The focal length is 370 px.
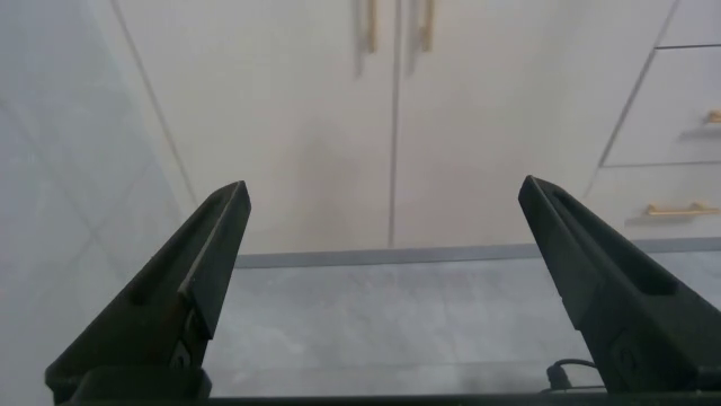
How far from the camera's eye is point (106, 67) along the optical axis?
20.83 inches

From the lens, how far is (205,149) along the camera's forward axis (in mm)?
629

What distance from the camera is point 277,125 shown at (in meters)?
0.605

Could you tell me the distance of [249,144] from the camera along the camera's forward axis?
0.626m

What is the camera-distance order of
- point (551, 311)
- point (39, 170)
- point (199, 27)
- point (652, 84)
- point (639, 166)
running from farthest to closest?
1. point (551, 311)
2. point (639, 166)
3. point (652, 84)
4. point (199, 27)
5. point (39, 170)

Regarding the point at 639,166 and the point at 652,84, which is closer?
the point at 652,84

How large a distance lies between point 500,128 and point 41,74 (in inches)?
26.02

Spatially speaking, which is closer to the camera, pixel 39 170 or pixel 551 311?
pixel 39 170

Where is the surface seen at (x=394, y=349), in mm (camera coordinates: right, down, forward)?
(76, 288, 743)

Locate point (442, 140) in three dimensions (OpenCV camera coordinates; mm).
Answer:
(147, -119, 634)

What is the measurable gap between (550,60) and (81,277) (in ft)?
2.466

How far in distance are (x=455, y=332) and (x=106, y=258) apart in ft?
2.150

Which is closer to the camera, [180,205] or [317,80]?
[317,80]

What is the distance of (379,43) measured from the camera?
0.526 metres

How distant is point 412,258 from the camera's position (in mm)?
906

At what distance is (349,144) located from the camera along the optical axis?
633 mm

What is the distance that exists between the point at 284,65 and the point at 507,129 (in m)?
0.386

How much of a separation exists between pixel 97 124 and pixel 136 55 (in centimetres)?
11.6

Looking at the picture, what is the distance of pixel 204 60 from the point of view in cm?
53.3

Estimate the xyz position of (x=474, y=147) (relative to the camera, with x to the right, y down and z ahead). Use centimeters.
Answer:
(20.9, -11.0, 64.7)

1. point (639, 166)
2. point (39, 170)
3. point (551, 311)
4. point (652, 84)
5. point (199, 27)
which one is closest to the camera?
point (39, 170)

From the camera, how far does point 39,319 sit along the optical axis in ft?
1.416

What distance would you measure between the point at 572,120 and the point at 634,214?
31.1 cm
